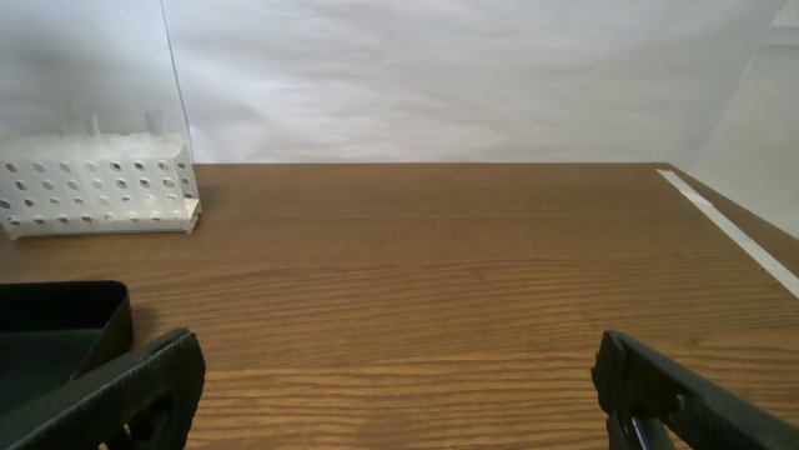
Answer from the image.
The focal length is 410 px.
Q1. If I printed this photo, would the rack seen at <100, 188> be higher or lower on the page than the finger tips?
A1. higher

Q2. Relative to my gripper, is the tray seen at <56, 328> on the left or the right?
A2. left

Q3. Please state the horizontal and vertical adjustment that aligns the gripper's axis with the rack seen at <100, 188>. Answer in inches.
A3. 11.9 to the left, then 3.2 down

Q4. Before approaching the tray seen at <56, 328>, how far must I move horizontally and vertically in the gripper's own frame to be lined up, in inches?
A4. 10.7 to the left, then 5.8 down

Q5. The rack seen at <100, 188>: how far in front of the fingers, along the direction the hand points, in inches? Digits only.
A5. 11.7

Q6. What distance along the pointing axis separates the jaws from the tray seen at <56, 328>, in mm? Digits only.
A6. 166

